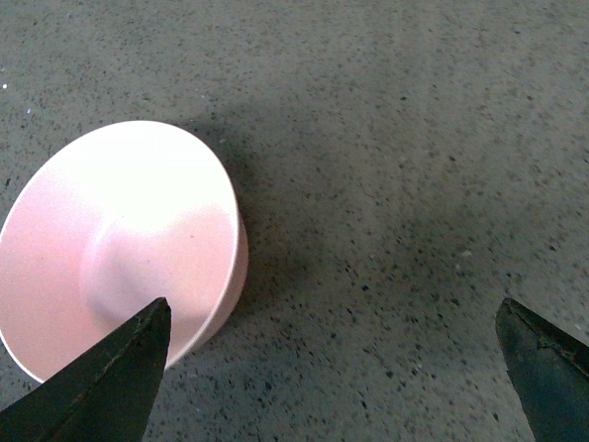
camera-nearest of the spot at pixel (522, 193) and the spot at pixel (437, 54): the spot at pixel (522, 193)
the spot at pixel (583, 216) depth: 17 cm
the spot at pixel (147, 248) depth value: 21 cm
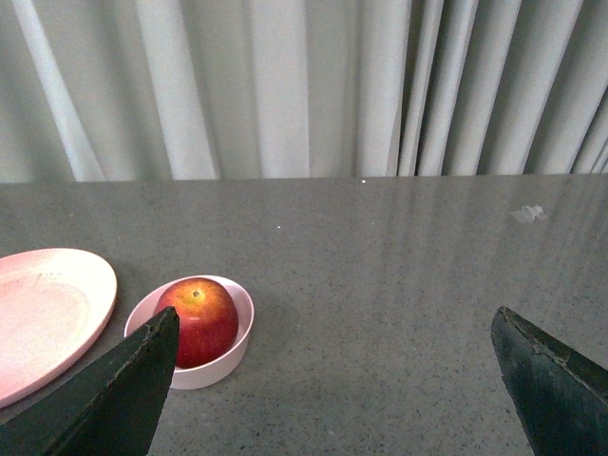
the spot at pixel (499, 244) depth: 53 cm
the spot at pixel (507, 43) depth value: 56 cm
